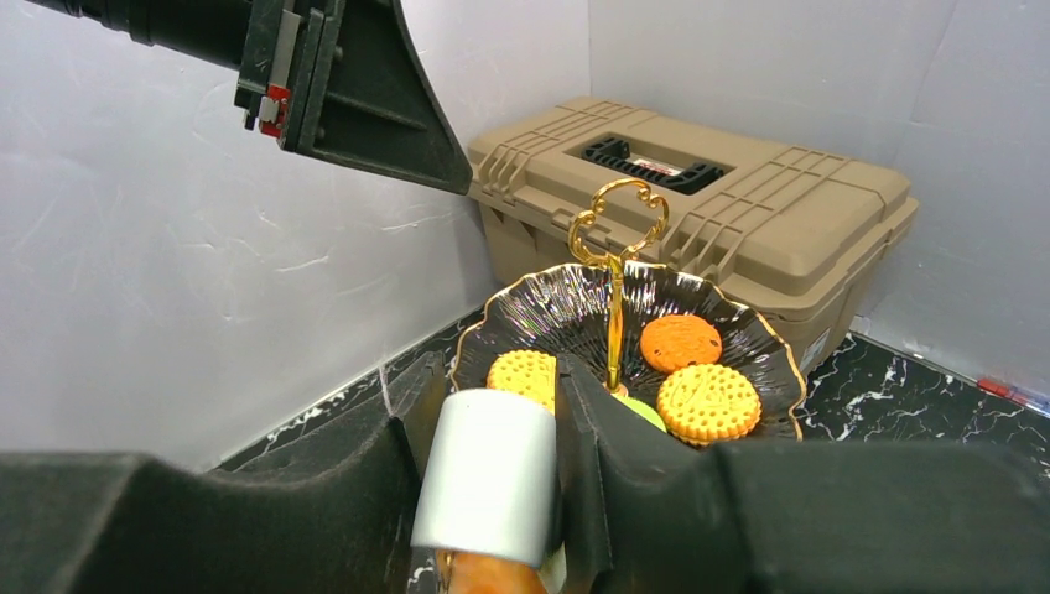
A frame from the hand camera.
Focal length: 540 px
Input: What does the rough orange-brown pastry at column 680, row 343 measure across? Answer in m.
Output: roughly 0.042 meters
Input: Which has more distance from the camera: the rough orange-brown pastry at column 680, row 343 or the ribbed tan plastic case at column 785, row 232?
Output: the ribbed tan plastic case
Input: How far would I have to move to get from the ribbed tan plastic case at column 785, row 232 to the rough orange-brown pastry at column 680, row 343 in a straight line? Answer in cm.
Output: roughly 19.6 centimeters
